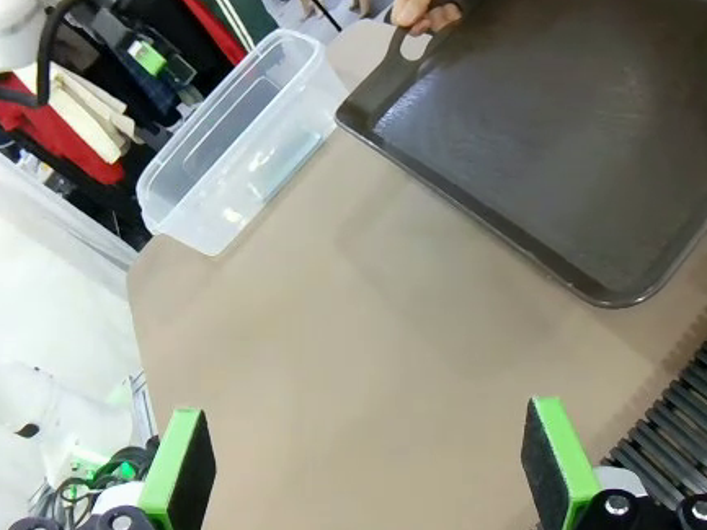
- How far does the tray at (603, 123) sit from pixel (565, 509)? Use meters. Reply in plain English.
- It comes to 0.35 m.
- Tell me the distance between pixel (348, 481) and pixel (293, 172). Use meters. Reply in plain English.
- About 0.44 m apart.
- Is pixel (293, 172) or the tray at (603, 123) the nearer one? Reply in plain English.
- The tray at (603, 123) is nearer the lens.
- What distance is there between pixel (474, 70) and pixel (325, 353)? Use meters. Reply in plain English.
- Approximately 0.30 m.
